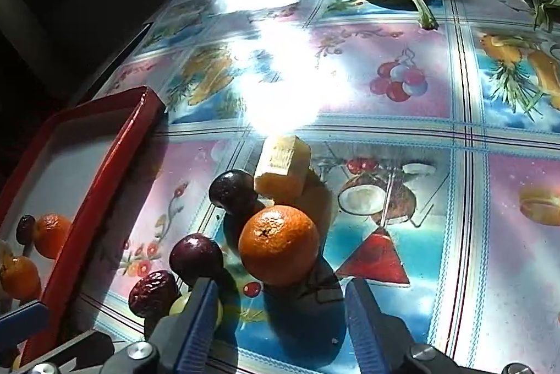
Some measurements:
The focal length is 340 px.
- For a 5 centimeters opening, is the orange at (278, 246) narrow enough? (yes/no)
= yes
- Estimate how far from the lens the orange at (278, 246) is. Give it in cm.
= 14.0
